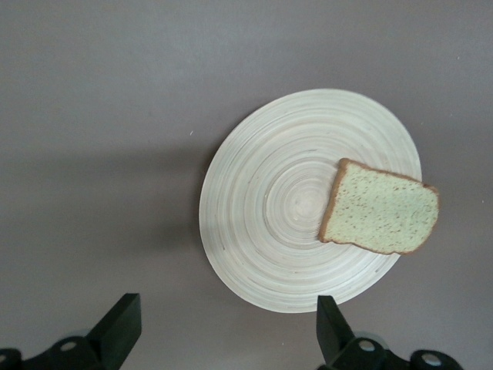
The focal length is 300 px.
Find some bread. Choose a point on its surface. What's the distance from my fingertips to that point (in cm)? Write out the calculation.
Where the fingertips would meet: pixel (230, 301), depth ≈ 16.4 cm
Bread: pixel (382, 212), depth ≈ 38.8 cm
Forward = object depth - fingertip depth = 38.8 - 16.4 = 22.4 cm
Right of the fingertips ≈ 18.5 cm
Down from the fingertips ≈ -3.1 cm
Straight-line distance = √(forward² + right² + down²) = √(22.4² + 18.5² + (-3.1)²) = 29.2 cm
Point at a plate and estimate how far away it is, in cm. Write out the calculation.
Position in the image: (271, 173)
Opposite edges: (275, 310), (338, 90)
Size in the image = √((338 - 275)² + (310 - 90)²) = 229 px
True size ≈ 29.8 cm
Distance from the camera = focal length · true size / size in the image = 300 · 29.8 / 229 = 39.0 cm
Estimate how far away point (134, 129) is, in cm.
33.8
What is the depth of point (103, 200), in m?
0.352
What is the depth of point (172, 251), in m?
0.389
